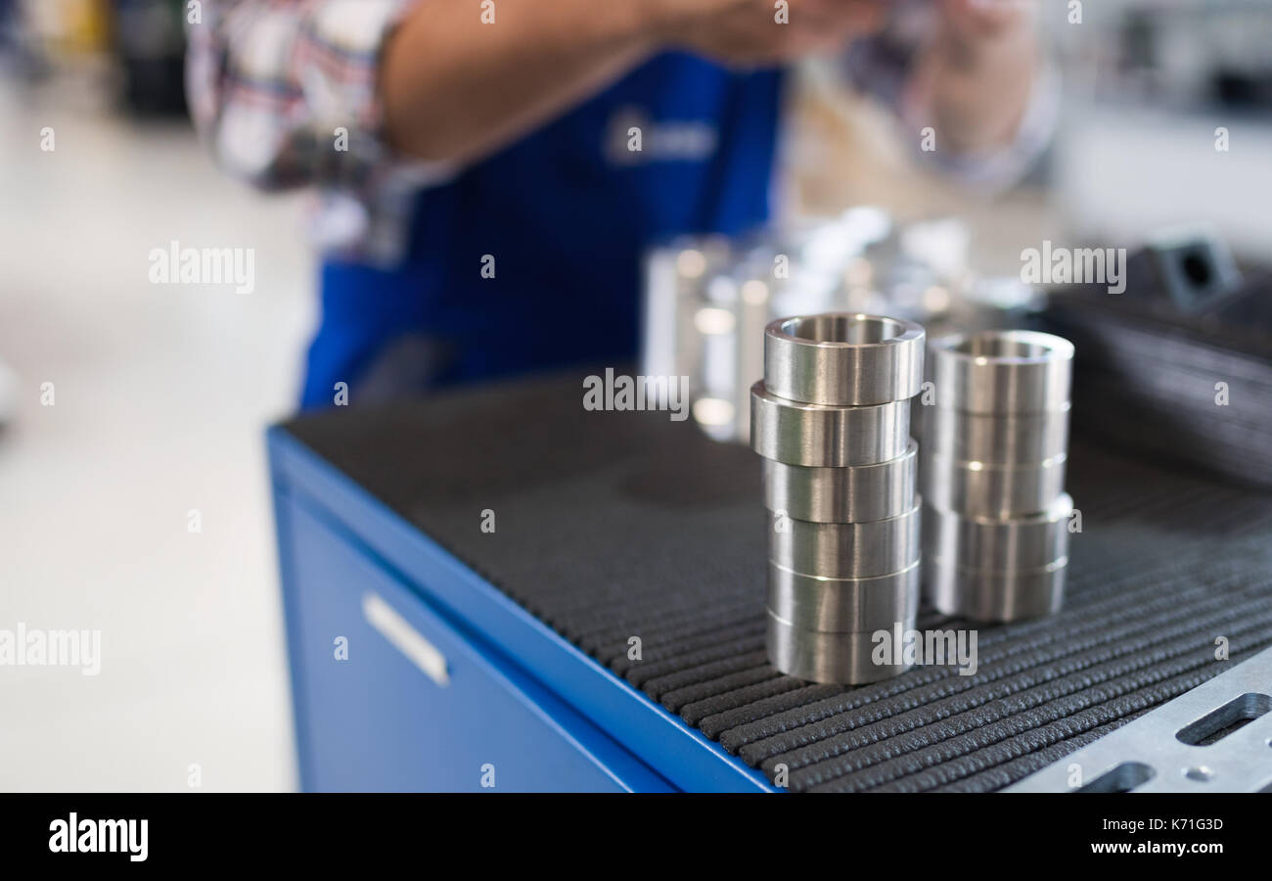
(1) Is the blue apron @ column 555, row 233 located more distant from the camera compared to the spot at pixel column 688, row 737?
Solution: yes
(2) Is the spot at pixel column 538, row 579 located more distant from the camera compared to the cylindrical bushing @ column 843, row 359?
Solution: yes
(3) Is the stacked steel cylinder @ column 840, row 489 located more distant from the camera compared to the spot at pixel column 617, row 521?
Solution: no
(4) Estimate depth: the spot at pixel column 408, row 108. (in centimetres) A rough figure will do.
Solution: Roughly 111 centimeters from the viewpoint.
